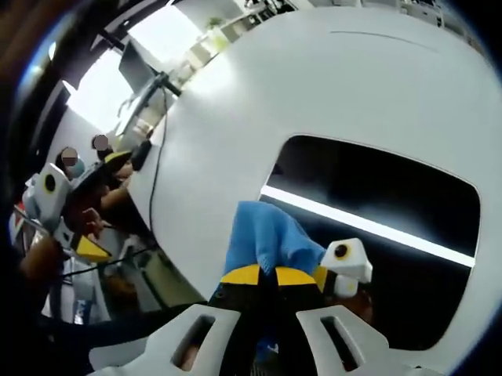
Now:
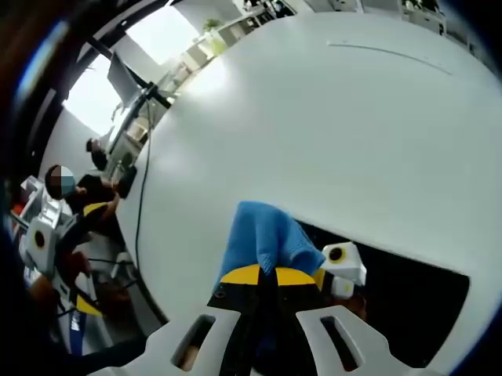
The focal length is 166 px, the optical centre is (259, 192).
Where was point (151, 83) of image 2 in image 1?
[163, 72]
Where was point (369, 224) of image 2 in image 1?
[373, 137]
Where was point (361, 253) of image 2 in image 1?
moved
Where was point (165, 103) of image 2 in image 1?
[176, 90]
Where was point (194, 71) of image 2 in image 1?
[198, 69]
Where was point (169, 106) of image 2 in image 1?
[179, 94]
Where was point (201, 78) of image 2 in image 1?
[213, 64]
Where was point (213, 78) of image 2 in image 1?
[226, 62]
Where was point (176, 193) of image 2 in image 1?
[198, 145]
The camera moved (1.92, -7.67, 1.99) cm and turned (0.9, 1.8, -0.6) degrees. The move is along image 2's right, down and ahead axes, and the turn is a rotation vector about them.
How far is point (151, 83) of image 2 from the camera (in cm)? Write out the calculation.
In image 1: (163, 72)
Lens distortion: too large to triangulate
Estimated depth ≈ 51.7 cm
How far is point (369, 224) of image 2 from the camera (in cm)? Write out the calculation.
In image 1: (373, 137)
Lens distortion: too large to triangulate
Estimated depth ≈ 11.3 cm
